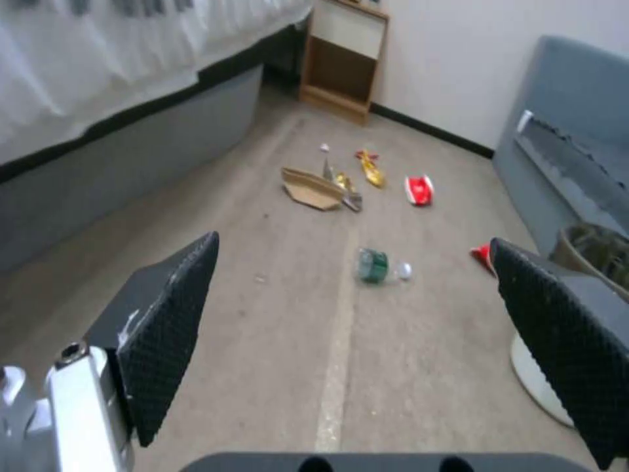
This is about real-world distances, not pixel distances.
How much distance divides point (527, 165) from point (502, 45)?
1.924ft

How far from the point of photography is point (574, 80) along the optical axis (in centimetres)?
156.4

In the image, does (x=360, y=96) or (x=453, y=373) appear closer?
(x=453, y=373)

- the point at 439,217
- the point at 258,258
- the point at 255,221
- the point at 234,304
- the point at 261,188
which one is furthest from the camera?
the point at 439,217

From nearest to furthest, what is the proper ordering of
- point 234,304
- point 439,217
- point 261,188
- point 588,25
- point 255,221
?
point 234,304
point 255,221
point 261,188
point 439,217
point 588,25

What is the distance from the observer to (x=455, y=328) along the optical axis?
793mm

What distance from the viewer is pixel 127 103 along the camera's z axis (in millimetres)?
557

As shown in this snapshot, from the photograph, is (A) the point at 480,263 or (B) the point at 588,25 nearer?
(A) the point at 480,263

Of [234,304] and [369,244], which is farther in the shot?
[369,244]

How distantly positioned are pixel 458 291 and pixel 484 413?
32.2 cm

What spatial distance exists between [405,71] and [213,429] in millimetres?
1835

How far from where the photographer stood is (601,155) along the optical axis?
1.157 m

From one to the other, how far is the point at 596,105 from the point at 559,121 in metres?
0.152

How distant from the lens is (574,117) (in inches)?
63.70

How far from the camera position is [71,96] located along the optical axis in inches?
17.36

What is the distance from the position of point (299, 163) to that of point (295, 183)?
197 millimetres

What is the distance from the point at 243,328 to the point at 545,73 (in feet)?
5.851

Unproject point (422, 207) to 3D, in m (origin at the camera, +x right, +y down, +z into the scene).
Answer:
(0.416, -0.091, 1.235)

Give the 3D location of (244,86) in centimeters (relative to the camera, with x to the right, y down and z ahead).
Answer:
(-24.8, -40.2, 112.2)

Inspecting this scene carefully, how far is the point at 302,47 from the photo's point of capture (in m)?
1.859

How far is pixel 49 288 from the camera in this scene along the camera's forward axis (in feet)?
1.873

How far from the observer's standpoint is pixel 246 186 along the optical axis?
0.997 m

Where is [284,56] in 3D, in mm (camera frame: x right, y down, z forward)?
(-183, -811, 1898)
